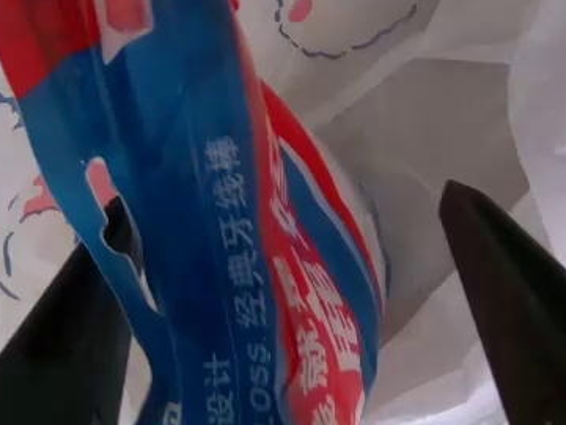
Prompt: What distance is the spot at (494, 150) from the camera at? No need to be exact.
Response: 20cm

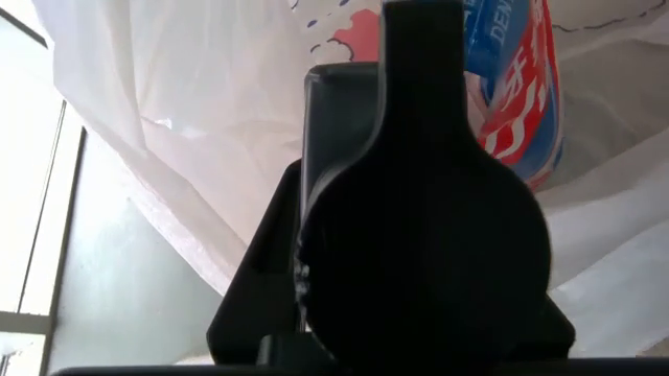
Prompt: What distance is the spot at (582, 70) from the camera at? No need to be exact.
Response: 22cm

